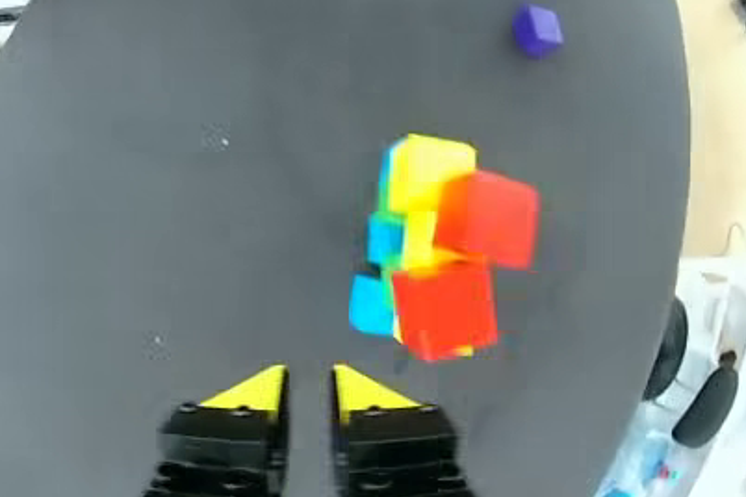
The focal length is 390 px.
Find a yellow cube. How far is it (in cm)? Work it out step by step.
Pixel: (425, 162)
Endpoints: (425, 210), (438, 139)
Size in the image = sqrt((438 - 425)^2 + (210 - 139)^2) = 72 px
Real size ≈ 3.1 cm
Depth = focal length * real size / size in the image = 390 * 3.1 / 72 = 16.8 cm
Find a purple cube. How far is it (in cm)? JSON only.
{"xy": [537, 26], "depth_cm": 24.5}
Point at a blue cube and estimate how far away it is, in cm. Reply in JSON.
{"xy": [372, 314], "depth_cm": 21.8}
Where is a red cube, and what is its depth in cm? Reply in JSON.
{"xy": [487, 217], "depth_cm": 13.3}
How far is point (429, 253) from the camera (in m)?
0.162
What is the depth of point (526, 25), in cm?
25.7
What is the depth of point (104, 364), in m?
0.221
